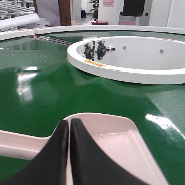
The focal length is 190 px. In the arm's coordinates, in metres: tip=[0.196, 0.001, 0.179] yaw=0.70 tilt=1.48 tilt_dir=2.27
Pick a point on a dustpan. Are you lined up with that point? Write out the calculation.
Dustpan: at (116, 135)
Going straight down, the gripper lands at: (69, 171)
Error right in the image ~ 0.092 m
Error up in the image ~ 0.182 m
Image right, in the arm's axes = (cos(yaw), sin(yaw)) = (cos(0.70), sin(0.70)) = (0.765, 0.644)
Image up, in the arm's axes = (-sin(yaw), cos(yaw)) = (-0.644, 0.765)
Move = error right * image right + error up * image up = 0.092 * (0.765, 0.644) + 0.182 * (-0.644, 0.765) = (-0.047, 0.198) m
Target = tip + move = (0.196, 0.001) + (-0.047, 0.198) = (0.149, 0.199) m
Distance to move = sqrt((-0.047)**2 + 0.198**2) = 0.204 m
Lined up (within 0.02 m)? 0.204 >= 0.02, so no
